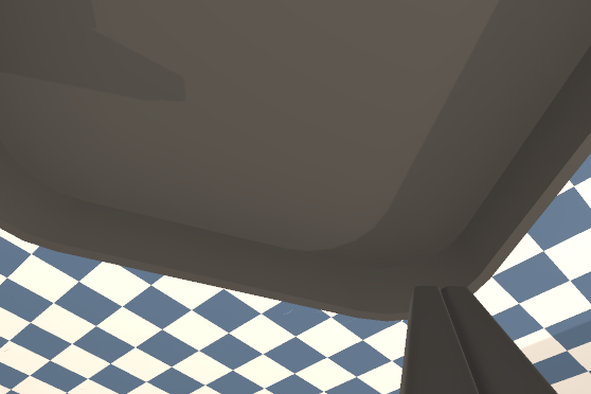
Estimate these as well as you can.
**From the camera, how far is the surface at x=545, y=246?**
Close to 17.9 cm.

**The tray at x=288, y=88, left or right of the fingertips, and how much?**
3.6 cm left to line up with the tray.

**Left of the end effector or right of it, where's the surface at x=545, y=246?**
Hmm, right.

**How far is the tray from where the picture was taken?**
Estimated at 14.1 cm.

